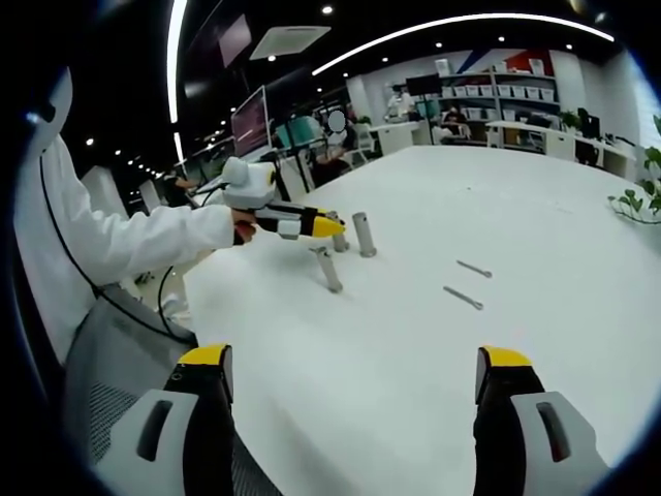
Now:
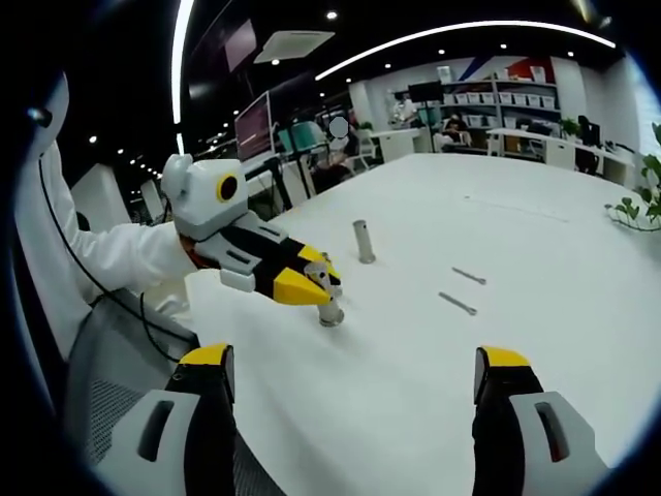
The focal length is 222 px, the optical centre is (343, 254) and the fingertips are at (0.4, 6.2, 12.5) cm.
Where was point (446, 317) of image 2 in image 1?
[450, 312]
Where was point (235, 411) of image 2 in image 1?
[233, 411]
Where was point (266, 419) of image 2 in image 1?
[265, 418]
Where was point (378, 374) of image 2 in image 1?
[381, 372]
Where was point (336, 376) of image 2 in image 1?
[335, 373]
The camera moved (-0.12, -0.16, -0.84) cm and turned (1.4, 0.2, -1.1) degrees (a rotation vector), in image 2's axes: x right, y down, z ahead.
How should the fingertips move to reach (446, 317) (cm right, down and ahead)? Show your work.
Same point in image 1: (450, 312)
Lens distortion: too large to triangulate
Depth ≈ 21.3 cm
Right of the camera ≈ 11.0 cm
Down from the camera ≈ 6.7 cm
From the fingertips = (right, down, depth) - fingertips = (11.0, 6.7, 21.3) - (0.4, 6.2, 12.5) = (10.6, 0.5, 8.8) cm
Is that point where the fingertips would close? no
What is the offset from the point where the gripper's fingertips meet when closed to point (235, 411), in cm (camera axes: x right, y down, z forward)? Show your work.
Same point in image 1: (233, 411)
Lens distortion: too large to triangulate
Depth ≈ 16.8 cm
Right of the camera ≈ -11.2 cm
Down from the camera ≈ 16.4 cm
From the fingertips = (right, down, depth) - fingertips = (-11.2, 16.4, 16.8) - (0.4, 6.2, 12.5) = (-11.6, 10.2, 4.3) cm
Is that point where the fingertips would close? no
